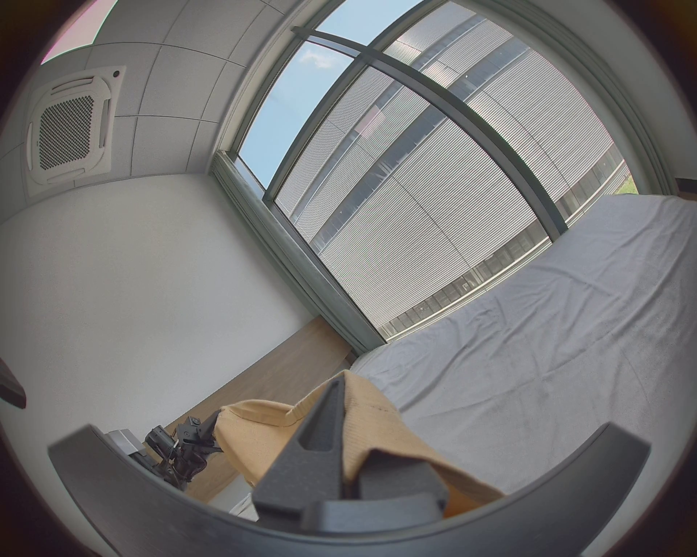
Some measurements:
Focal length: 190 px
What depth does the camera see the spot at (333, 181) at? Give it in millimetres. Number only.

1318

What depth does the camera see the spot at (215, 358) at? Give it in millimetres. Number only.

902

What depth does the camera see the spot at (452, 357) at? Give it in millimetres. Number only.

658

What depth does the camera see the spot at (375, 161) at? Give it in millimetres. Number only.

1120

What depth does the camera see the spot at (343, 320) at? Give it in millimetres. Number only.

1412

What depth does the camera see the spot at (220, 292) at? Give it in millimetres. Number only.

1166

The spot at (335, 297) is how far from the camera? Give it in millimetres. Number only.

1398

